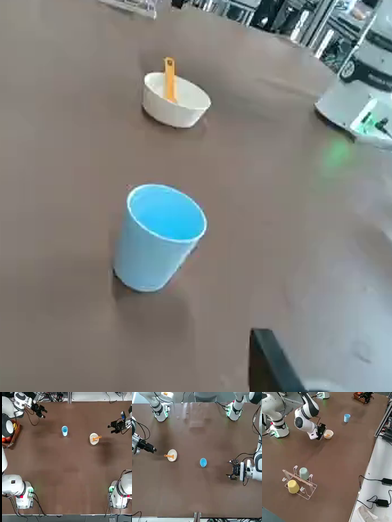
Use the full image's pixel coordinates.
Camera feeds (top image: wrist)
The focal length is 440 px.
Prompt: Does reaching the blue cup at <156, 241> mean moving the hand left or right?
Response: right

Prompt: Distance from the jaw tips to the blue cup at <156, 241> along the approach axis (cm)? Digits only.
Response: 21.6

